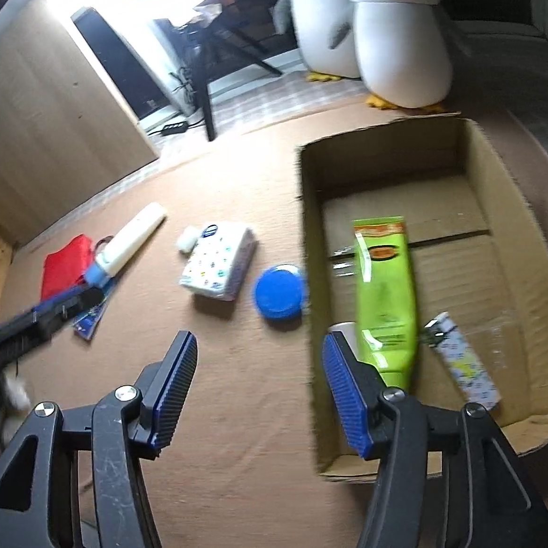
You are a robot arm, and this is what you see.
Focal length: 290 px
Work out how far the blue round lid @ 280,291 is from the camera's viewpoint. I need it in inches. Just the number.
9.8
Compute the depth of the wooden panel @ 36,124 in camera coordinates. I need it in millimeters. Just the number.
387
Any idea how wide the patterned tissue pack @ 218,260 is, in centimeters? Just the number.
5.8
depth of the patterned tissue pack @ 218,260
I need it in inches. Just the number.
10.7
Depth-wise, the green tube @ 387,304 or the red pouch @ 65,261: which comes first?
green tube
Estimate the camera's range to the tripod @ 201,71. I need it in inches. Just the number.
14.4
